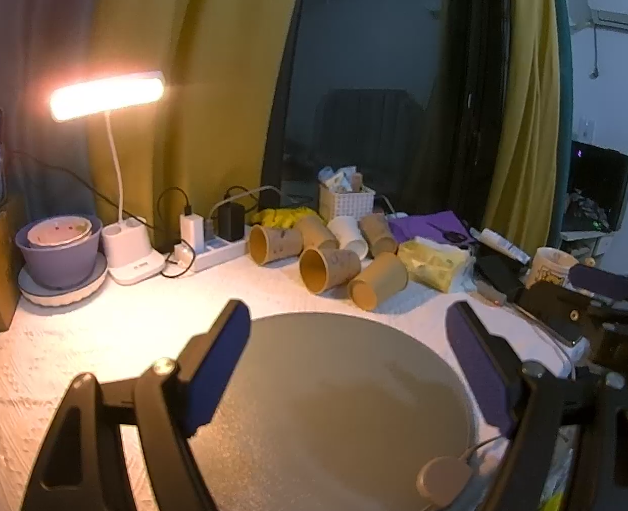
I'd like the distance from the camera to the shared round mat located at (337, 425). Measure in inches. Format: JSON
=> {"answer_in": 10.2}
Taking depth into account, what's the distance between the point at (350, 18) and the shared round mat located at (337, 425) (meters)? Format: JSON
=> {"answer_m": 0.993}
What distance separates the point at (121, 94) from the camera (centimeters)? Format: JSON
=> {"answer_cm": 29.1}
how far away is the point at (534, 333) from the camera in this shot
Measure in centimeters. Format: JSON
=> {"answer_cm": 39.7}
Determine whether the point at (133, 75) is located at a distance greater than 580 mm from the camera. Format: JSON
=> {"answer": false}
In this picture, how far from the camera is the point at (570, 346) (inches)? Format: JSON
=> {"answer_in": 13.8}
